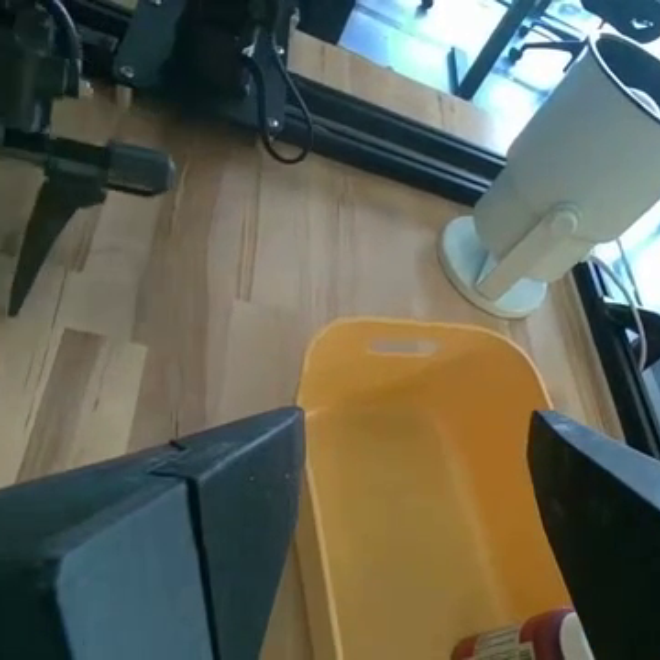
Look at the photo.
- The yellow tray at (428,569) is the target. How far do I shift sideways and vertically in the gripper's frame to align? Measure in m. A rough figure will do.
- right by 0.02 m; down by 0.18 m
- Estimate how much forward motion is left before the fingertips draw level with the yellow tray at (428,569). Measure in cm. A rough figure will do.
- 17 cm
